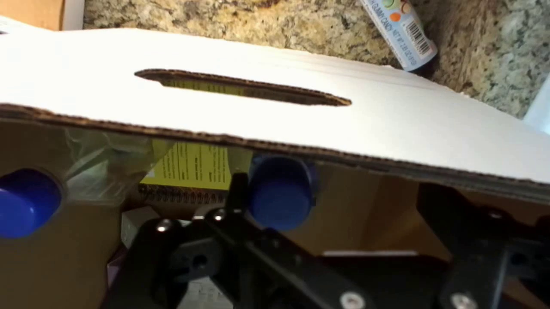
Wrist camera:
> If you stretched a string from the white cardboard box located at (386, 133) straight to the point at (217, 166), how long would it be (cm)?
24
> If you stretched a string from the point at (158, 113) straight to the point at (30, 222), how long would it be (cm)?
10
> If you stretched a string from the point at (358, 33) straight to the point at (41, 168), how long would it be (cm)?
29
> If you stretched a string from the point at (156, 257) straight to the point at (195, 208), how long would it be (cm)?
31
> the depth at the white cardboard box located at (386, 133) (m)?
0.12
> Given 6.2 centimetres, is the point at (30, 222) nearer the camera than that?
No.
